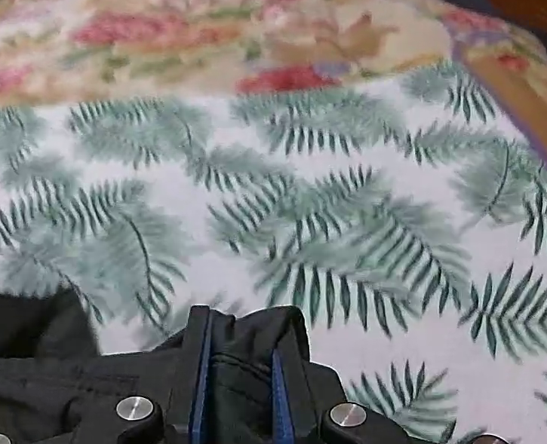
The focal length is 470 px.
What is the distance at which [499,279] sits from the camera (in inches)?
11.58

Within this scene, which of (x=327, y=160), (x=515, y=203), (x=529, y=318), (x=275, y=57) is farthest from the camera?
(x=275, y=57)

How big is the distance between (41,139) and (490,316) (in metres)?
0.488

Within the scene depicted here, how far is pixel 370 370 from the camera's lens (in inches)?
10.18

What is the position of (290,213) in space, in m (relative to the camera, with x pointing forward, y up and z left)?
(0.375, 0.007, -0.014)

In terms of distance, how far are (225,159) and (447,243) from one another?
0.731 ft

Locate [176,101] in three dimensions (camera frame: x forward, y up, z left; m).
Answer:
(0.550, 0.148, 0.118)

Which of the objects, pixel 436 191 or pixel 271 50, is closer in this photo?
pixel 436 191

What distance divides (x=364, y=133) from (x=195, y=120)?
18.8 centimetres

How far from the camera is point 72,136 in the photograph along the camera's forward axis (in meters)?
0.492

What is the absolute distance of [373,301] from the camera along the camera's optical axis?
298 millimetres

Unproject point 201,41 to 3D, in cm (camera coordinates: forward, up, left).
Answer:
(75.2, 31.2, 12.1)

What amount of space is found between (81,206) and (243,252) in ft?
0.527

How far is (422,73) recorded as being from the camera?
533 mm

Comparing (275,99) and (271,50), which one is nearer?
(275,99)

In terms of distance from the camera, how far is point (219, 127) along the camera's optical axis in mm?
493

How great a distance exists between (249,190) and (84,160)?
0.600 ft

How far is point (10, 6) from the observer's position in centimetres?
112.1

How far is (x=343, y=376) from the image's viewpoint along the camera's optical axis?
257 millimetres

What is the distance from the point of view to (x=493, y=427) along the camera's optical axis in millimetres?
217

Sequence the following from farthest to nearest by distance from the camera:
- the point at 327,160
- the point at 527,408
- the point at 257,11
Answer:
the point at 257,11, the point at 327,160, the point at 527,408

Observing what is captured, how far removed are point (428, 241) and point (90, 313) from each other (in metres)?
0.247
